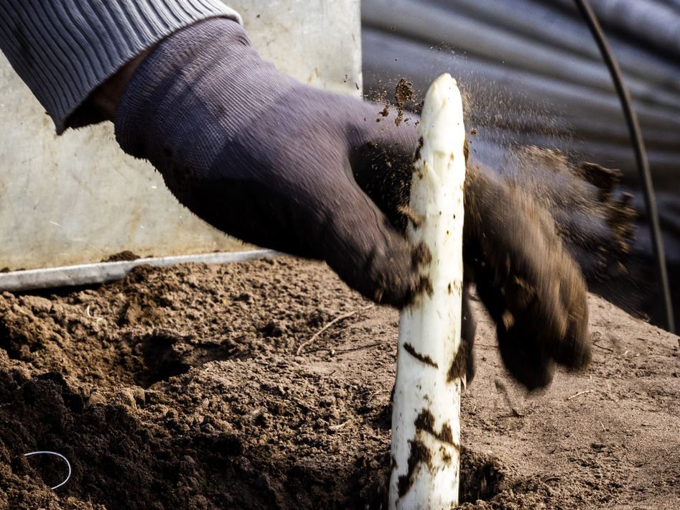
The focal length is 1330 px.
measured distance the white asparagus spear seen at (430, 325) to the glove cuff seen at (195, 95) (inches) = 5.3
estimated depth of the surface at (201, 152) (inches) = 21.0
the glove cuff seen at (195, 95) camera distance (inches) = 21.2
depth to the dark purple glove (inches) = 20.7
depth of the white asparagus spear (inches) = 21.7
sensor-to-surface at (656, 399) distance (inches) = 27.3
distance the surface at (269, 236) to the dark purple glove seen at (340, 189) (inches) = 1.7
